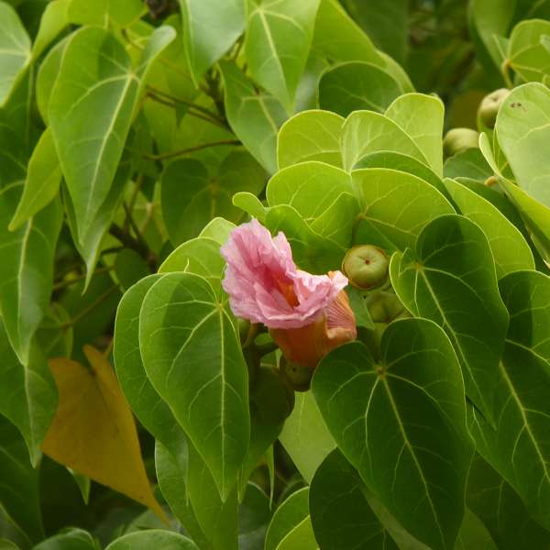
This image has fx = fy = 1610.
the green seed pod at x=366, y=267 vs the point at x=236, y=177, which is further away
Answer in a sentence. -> The farther one is the point at x=236, y=177.
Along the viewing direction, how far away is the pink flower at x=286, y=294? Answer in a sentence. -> It's 70 centimeters away.
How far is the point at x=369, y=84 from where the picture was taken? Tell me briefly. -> Roughly 100 centimeters.
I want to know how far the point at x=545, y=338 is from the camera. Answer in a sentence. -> The camera is 74 centimeters from the point at x=545, y=338.
